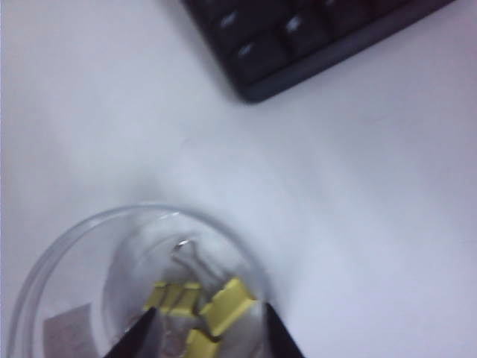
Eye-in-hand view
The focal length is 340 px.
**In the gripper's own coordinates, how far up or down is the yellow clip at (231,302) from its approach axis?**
Down: 4.7 cm

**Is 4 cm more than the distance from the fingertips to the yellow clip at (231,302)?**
No

